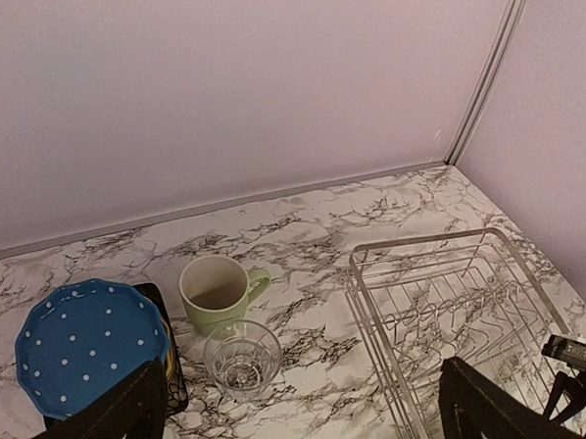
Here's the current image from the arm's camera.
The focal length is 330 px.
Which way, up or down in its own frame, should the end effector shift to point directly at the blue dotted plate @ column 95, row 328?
In gripper coordinates, the vertical direction toward the blue dotted plate @ column 95, row 328 is down.

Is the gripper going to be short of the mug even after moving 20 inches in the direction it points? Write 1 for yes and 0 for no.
0

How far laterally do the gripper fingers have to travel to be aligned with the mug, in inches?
The left/right displacement of the mug relative to the tool tip is 4.3 inches to the left.

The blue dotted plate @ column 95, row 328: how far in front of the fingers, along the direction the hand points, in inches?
The forward distance from the fingertips along the approach axis to the blue dotted plate is 7.2 inches.

